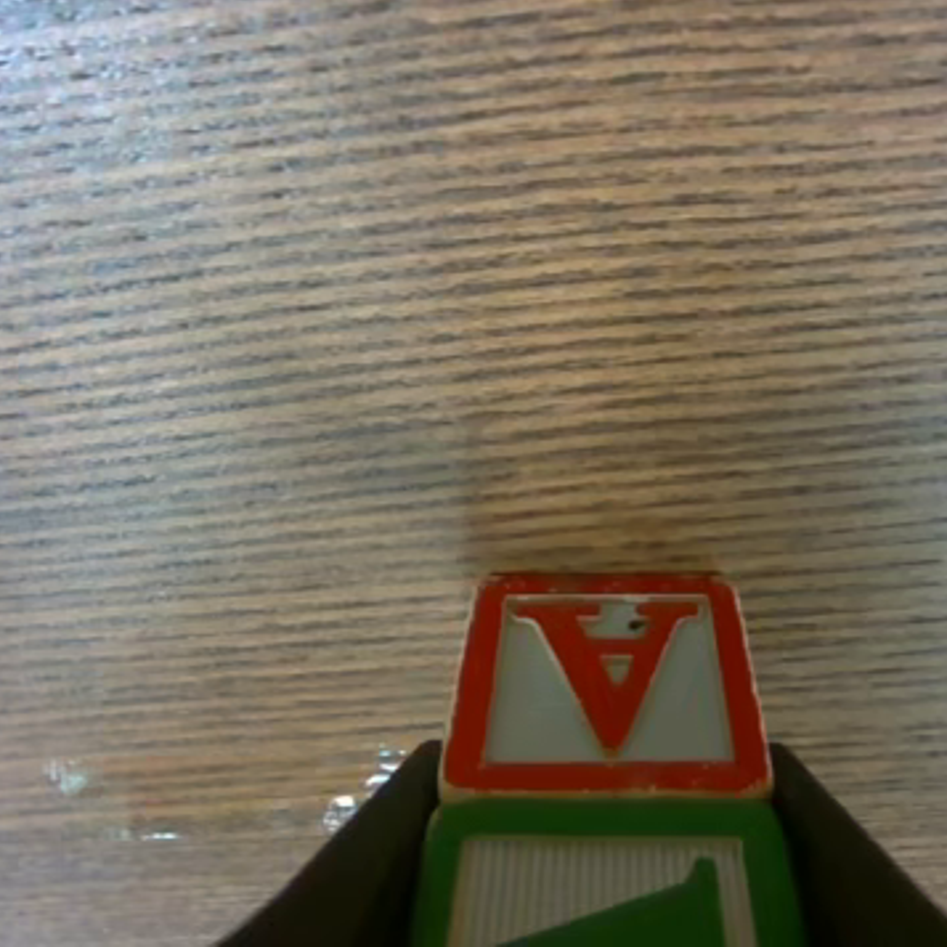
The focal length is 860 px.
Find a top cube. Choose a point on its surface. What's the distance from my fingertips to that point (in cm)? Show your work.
Where the fingertips would meet: at (602, 783), depth: about 9.5 cm
Top cube: at (603, 698), depth: about 8.3 cm
Forward = object depth - fingertip depth = 8.3 - 9.5 = -1.2 cm
Right of the fingertips: about 0.0 cm
Down from the fingertips: about -1.3 cm
Straight-line distance = sqrt(forward^2 + right^2 + down^2) = sqrt((-1.2)^2 + 0.0^2 + (-1.3)^2) = 1.8 cm
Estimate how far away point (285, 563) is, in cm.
10.1
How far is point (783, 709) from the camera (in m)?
0.113
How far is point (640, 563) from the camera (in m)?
0.101
